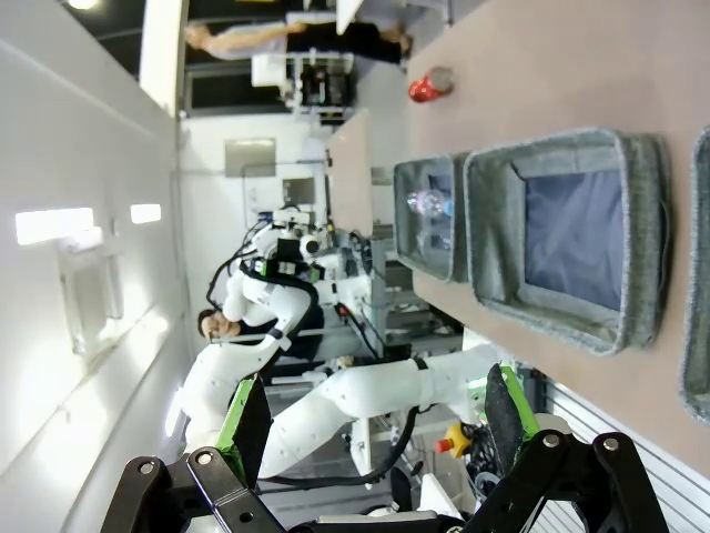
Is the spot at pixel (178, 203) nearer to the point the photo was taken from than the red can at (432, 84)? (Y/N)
N
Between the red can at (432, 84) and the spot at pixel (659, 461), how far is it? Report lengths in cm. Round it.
77
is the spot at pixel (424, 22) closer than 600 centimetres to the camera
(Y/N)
Y
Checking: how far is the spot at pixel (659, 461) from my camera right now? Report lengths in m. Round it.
0.44
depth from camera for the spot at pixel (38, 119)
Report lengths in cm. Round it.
176
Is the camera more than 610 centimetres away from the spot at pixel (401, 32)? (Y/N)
N
